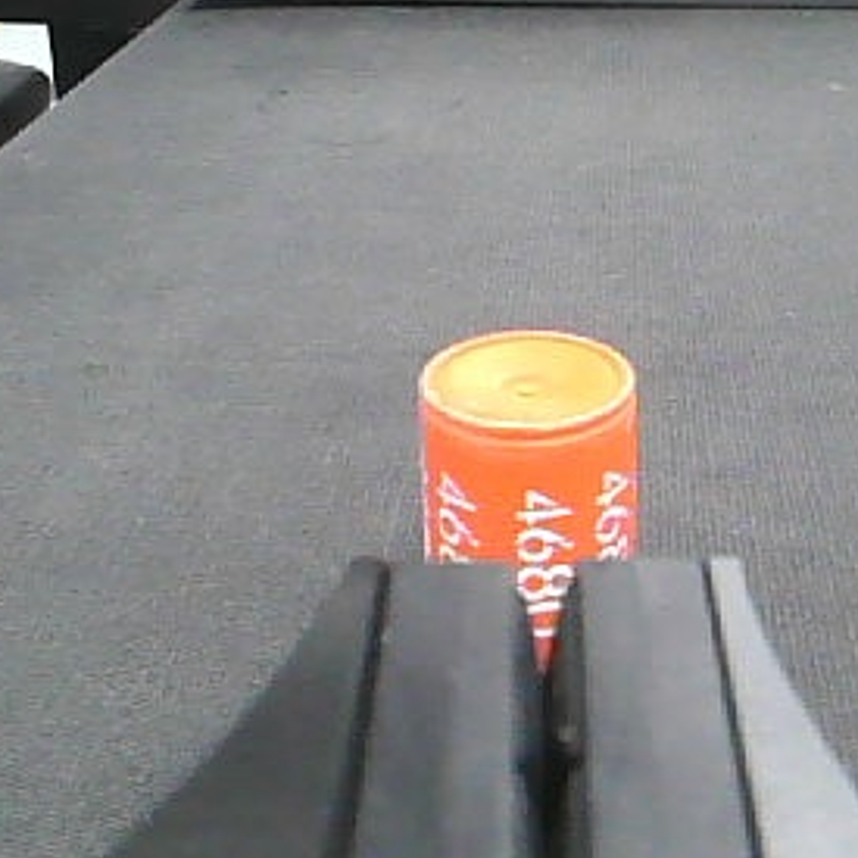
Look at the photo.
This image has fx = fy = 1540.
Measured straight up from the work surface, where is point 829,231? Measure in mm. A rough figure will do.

0

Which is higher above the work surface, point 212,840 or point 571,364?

point 212,840

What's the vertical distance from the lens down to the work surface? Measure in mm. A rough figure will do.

231

